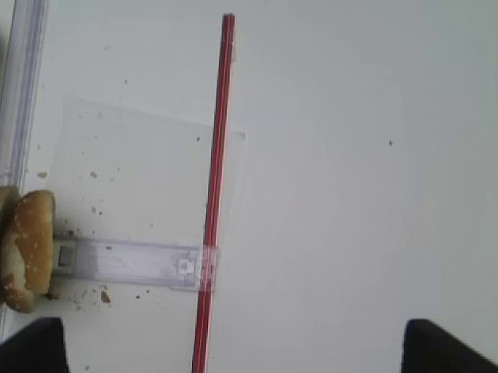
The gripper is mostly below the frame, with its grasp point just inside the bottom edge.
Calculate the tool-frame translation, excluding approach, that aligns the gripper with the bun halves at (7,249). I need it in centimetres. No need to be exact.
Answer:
left: 15 centimetres, down: 6 centimetres
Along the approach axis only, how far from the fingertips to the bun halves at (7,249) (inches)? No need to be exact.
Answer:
8 inches
